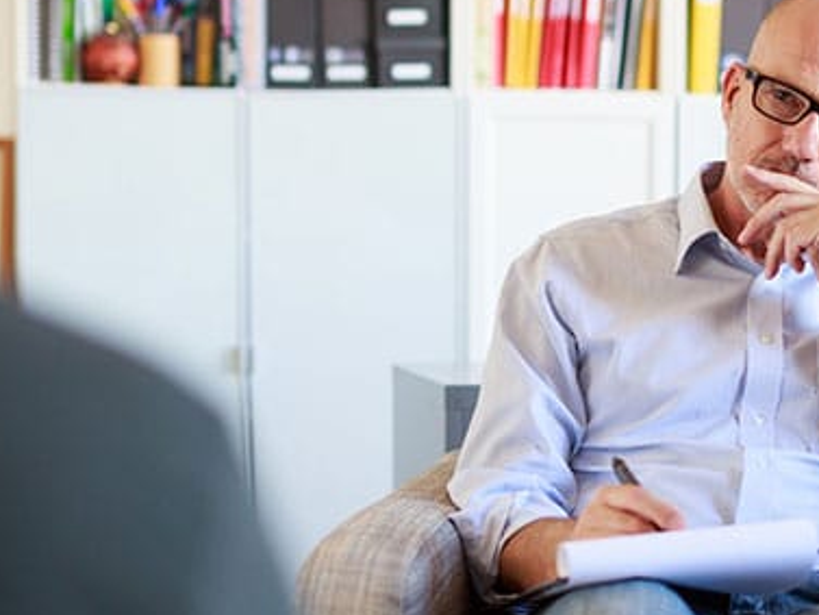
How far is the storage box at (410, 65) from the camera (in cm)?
384.6
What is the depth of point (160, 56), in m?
3.836
